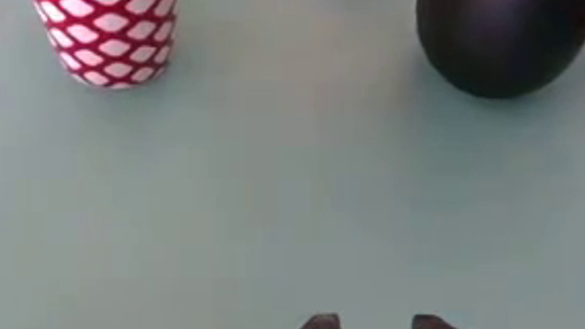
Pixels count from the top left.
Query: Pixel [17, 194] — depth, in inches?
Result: about 13.1in
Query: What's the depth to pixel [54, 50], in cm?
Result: about 38.8cm
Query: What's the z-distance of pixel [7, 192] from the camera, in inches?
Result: about 13.2in
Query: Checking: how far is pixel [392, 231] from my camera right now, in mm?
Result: about 341mm
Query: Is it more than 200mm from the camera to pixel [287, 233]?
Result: yes
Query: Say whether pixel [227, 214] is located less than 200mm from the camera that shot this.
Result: no
